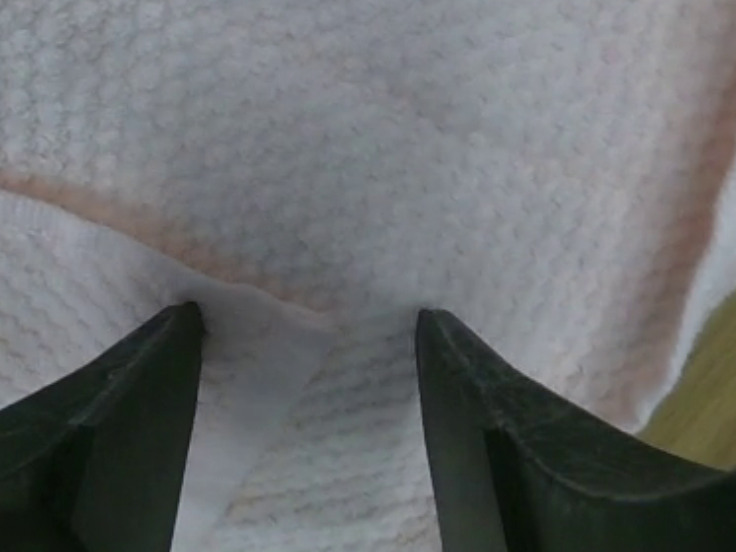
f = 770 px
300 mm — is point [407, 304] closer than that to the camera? Yes
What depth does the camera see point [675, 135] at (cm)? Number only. 14.0
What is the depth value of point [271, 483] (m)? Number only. 0.171
